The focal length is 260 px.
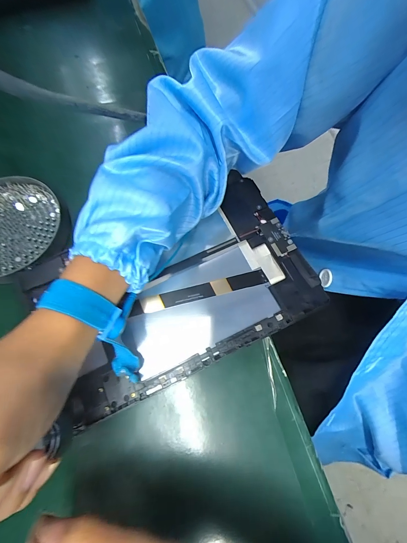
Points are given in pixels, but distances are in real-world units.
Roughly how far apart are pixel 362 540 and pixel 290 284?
1080 millimetres

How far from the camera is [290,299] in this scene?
0.733 feet

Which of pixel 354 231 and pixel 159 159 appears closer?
pixel 159 159

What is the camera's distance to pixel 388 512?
822mm

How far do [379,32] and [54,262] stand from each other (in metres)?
0.28

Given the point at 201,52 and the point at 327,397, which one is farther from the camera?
the point at 327,397

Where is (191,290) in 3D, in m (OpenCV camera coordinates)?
(-0.011, 0.017, 0.230)

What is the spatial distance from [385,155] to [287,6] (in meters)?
0.11

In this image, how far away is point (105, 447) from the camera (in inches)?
9.35

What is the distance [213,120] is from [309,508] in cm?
30.5

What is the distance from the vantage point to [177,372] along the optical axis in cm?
20.7

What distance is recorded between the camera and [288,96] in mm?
179

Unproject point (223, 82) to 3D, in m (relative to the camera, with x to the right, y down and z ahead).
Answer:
(0.016, -0.151, 0.206)

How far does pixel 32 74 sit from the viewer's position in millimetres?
536

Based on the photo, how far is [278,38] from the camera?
0.542ft

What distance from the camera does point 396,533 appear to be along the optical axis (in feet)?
2.61

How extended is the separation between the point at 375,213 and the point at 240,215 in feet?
0.37

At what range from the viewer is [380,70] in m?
0.16

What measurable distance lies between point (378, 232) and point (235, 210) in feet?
0.40

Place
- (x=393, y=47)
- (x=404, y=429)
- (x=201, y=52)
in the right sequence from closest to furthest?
(x=393, y=47), (x=201, y=52), (x=404, y=429)

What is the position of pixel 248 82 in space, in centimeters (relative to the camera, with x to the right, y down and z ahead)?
(3.3, -13.8, 18.8)

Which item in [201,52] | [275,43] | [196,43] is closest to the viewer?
[275,43]

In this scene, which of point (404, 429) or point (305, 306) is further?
point (404, 429)
